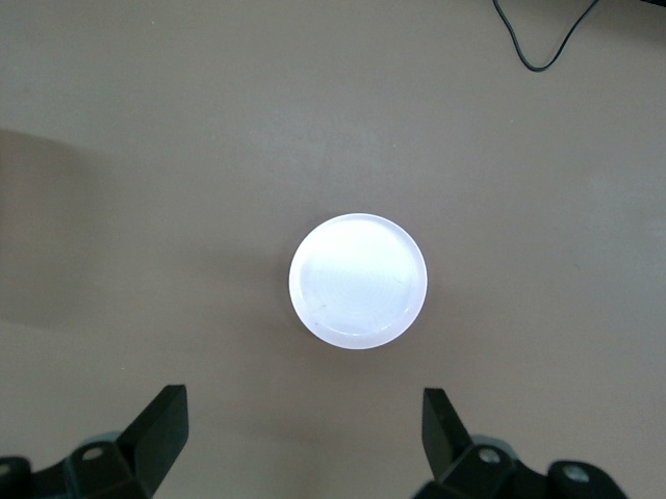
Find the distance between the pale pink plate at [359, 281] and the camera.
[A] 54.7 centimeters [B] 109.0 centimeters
A

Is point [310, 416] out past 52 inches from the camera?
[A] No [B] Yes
A

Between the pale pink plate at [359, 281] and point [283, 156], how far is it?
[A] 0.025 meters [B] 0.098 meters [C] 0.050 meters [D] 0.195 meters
D

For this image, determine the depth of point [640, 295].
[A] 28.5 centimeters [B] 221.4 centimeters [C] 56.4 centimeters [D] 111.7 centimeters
C

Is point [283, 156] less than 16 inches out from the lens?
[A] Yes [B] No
B

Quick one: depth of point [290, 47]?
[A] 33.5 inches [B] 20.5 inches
B

